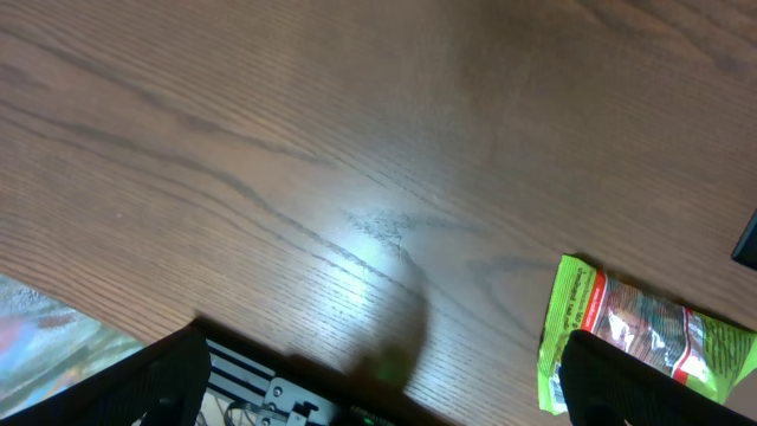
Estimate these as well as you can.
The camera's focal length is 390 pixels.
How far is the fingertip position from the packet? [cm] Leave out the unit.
31.9
